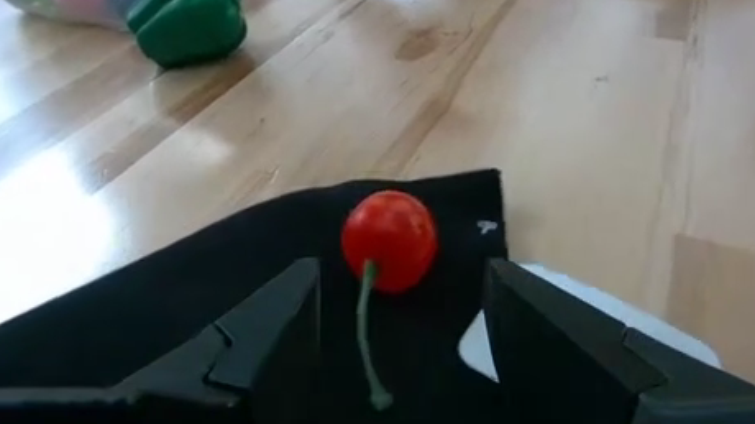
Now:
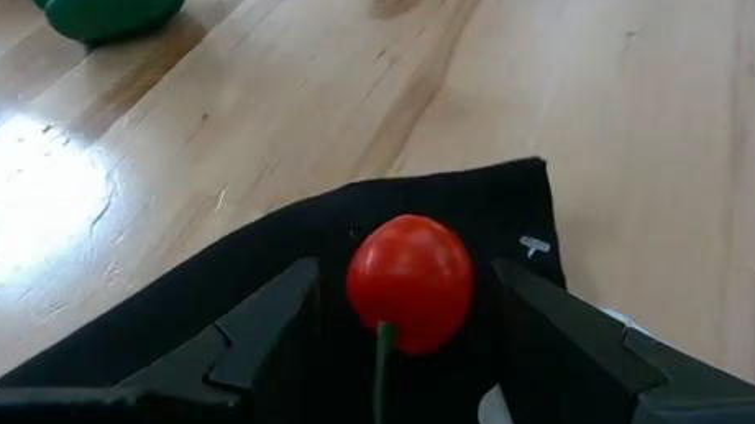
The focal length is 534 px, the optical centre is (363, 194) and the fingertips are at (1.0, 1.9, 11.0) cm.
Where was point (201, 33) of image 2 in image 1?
[256, 63]
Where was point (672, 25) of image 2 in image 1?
[630, 75]
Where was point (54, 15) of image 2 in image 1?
[144, 39]
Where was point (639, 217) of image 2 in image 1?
[590, 200]
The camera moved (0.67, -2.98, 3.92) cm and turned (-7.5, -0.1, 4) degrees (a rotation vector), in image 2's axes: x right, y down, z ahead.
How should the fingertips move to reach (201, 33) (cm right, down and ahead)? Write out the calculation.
Match in image 1: (256, 63)
Lens distortion: small
With the camera's turn undone = (256, 63) rotated by (7.5, 0.1, -4) degrees = (241, -6)
Disparity in x = 241 − 201 = 40 px
Pixels from centre = 241 − 363 = -122 px
Depth = (focal length × move right − pixels from centre × move ahead) ÷ disparity = (534 × 0.67 − (-122) × 3.92) ÷ 40 = (357.78 − (-478.24)) ÷ 40 = 836.02 ÷ 40 = 20.9 cm
Right of the camera = (x − centre x) × depth ÷ focal length = (201 − 363) × 20.9 ÷ 534 = -6.3 cm
Down from the camera = (y − centre y) × depth ÷ focal length = (33 − 194) × 20.9 ÷ 534 = -6.3 cm
From the fingertips = (right, down, depth) − fingertips = (-6.3, -6.3, 20.9) − (1.0, 1.9, 11.0) = (-7.3, -8.2, 9.9) cm
Between the fingers? no
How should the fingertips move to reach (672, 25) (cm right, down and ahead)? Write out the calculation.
Match in image 1: (630, 75)
Lens distortion: small
With the camera's turn undone = (630, 75) rotated by (7.5, 0.1, -4) degrees = (630, -21)
Disparity in y = -21 − 25 = -46 px
Pixels from centre = -21 − 194 = -215 px
Depth = (focal length × move down − pixels from centre × move ahead) ÷ disparity = (534 × (-2.98) − (-215) × 3.92) ÷ (-46) = (-1591.32 − (-842.8)) ÷ (-46) = -748.52 ÷ (-46) = 16.3 cm
Right of the camera = (x − centre x) × depth ÷ focal length = (672 − 363) × 16.3 ÷ 534 = 9.4 cm
Down from the camera = (y − centre y) × depth ÷ focal length = (25 − 194) × 16.3 ÷ 534 = -5.2 cm
From the fingertips = (right, down, depth) − fingertips = (9.4, -5.2, 16.3) − (1.0, 1.9, 11.0) = (8.4, -7.1, 5.3) cm
Between the fingers? no
